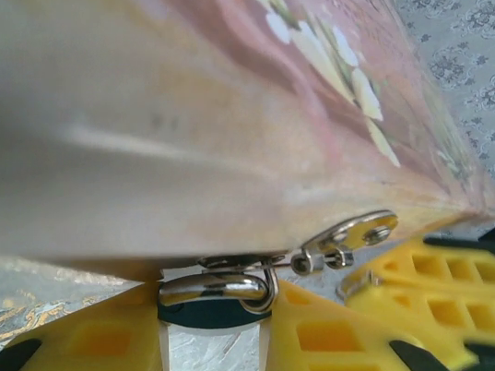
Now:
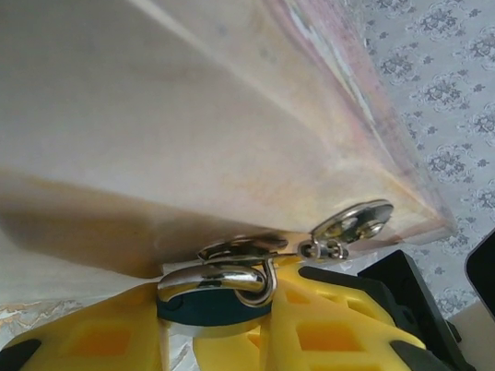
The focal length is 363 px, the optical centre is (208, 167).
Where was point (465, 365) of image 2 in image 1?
out of view
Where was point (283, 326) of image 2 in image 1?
on the gripper
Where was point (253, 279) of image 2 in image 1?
moved
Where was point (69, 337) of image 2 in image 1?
on the gripper
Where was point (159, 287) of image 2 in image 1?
on the gripper
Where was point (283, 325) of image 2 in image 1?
on the gripper
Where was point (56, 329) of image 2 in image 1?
on the gripper
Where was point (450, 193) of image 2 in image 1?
out of view
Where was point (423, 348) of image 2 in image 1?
on the gripper
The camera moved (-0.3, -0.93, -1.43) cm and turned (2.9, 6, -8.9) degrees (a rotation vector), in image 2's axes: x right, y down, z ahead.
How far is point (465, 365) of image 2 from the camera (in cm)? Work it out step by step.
Match in image 1: out of view, so can't triangulate
Depth ≈ 12.0 cm
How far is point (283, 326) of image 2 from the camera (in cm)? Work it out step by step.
Match in image 1: it moves with the camera, so can't triangulate
Depth ≈ 6.7 cm
